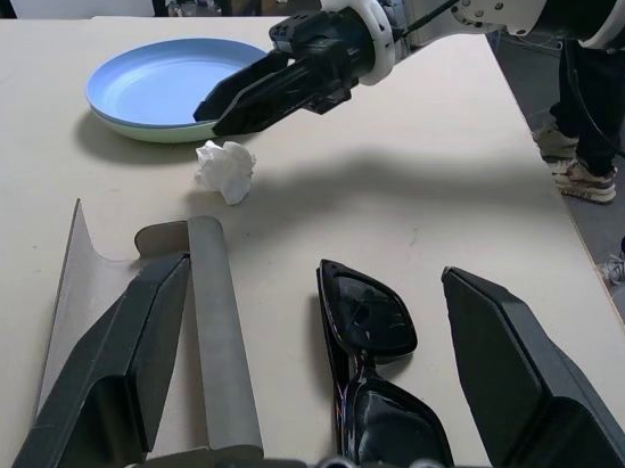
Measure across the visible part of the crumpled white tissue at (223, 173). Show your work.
Physical span: about 4.4 cm
Opposite edges: (196, 173), (253, 173)
Span in pixels = 253 - 196 = 57 px
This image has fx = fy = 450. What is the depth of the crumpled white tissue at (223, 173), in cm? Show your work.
Distance = focal length * physical span / span in pixels = 450 * 4.4 / 57 = 34.7 cm
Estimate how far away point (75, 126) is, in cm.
44.7
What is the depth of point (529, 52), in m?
2.26
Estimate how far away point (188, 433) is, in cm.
21.5
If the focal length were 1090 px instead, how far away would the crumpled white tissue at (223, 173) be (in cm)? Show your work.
Distance = focal length * physical span / span in pixels = 1090 * 4.4 / 57 = 84.1 cm
